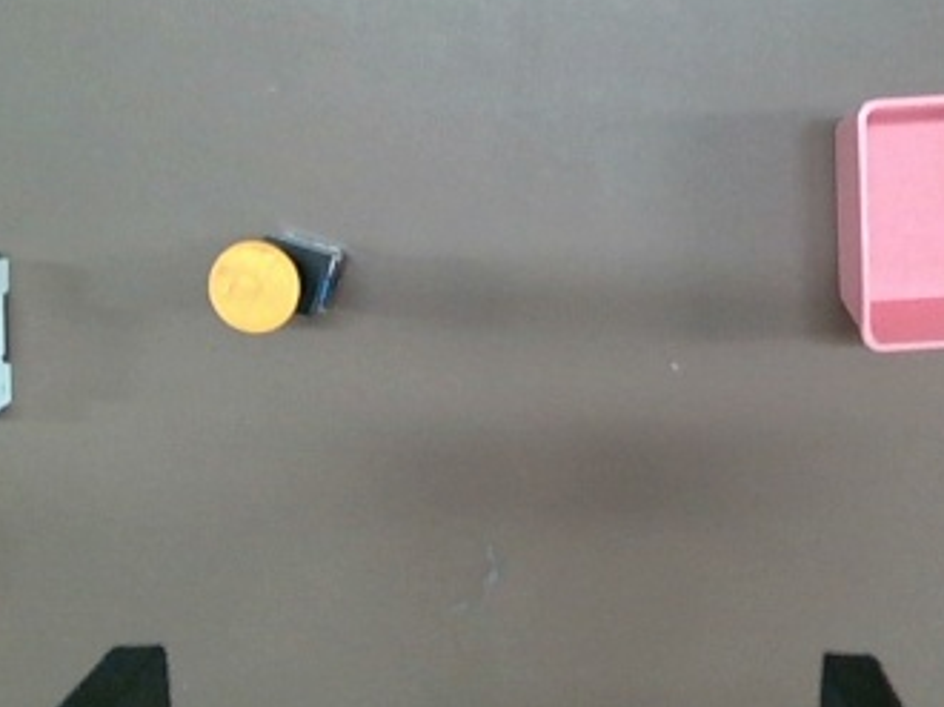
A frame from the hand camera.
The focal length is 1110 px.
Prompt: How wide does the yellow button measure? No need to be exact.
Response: 4 cm

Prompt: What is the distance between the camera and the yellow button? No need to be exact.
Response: 46 cm

